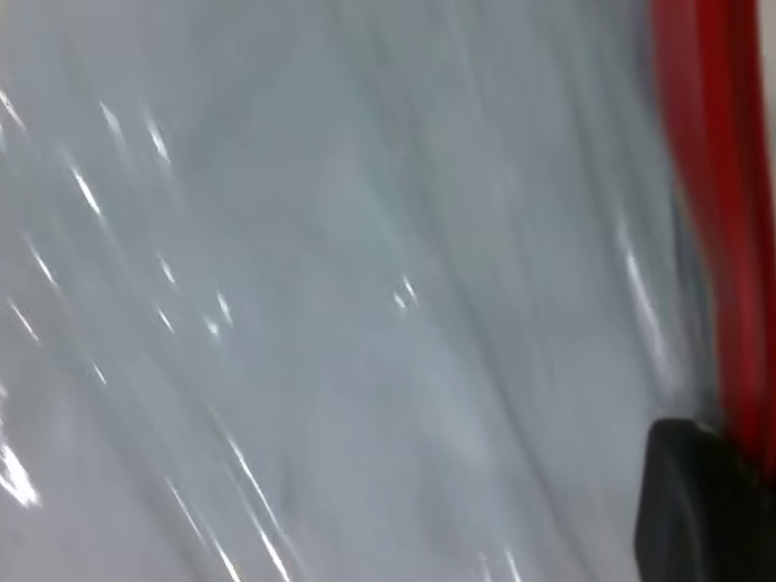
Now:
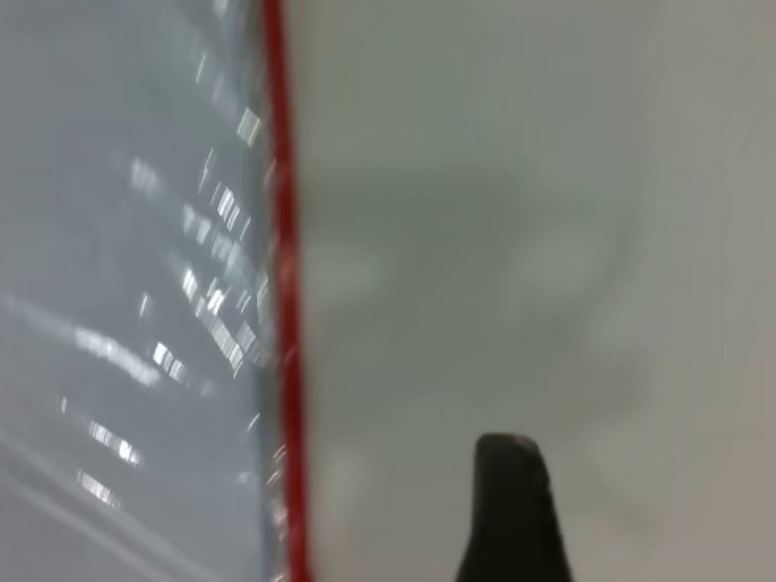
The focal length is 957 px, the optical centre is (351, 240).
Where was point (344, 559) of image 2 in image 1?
out of view
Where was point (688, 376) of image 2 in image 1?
out of view
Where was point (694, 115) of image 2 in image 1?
out of view
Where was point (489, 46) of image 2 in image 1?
out of view
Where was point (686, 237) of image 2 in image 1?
out of view
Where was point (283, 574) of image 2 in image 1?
out of view
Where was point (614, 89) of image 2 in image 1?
out of view
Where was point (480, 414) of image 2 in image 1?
out of view
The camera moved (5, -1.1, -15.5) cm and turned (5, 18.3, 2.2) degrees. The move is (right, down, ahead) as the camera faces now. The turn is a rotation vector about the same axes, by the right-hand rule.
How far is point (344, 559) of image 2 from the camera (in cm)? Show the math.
Match in image 1: out of view, so can't triangulate
Depth ≈ 39.1 cm
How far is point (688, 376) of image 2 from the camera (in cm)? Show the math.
Match in image 1: out of view, so can't triangulate
Depth ≈ 40.4 cm
